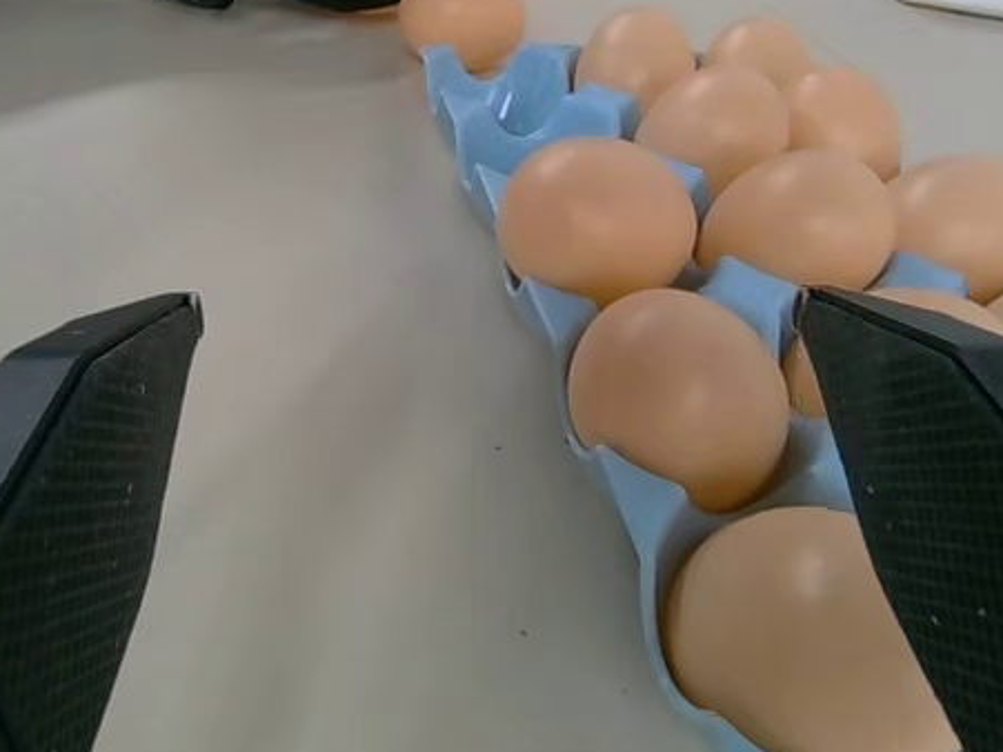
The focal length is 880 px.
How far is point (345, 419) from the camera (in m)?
0.20
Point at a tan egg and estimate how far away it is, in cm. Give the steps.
Position in the image: (677, 386)
Edges: (584, 338), (784, 446)
Apparent size = sqrt((784 - 584)^2 + (446 - 338)^2) = 227 px
Physical size: about 4.3 cm
Distance = focal length * physical size / apparent size = 880 * 4.3 / 227 = 16.7 cm
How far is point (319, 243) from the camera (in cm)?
24.8
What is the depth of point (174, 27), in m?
0.35
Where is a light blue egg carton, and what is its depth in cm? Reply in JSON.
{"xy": [528, 107], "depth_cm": 29.9}
